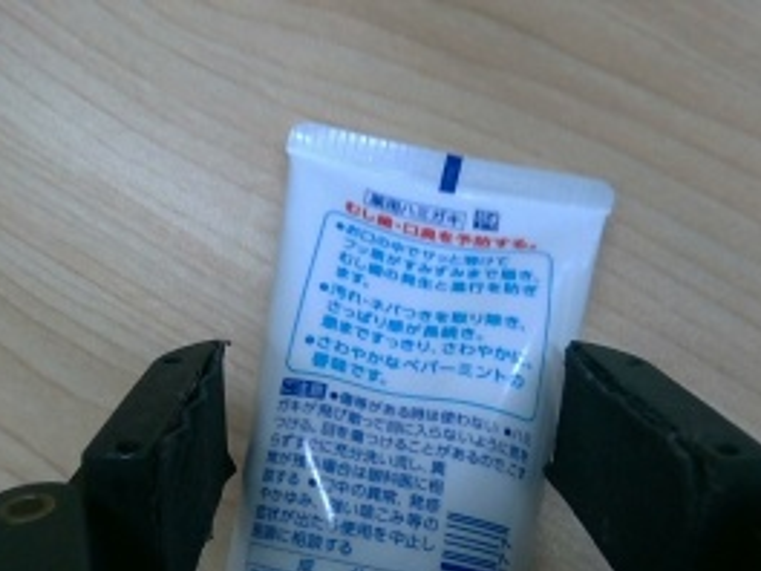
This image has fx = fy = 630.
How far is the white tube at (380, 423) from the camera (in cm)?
9.4
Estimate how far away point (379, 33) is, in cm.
13.1
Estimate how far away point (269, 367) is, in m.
0.096
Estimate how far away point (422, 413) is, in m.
0.092
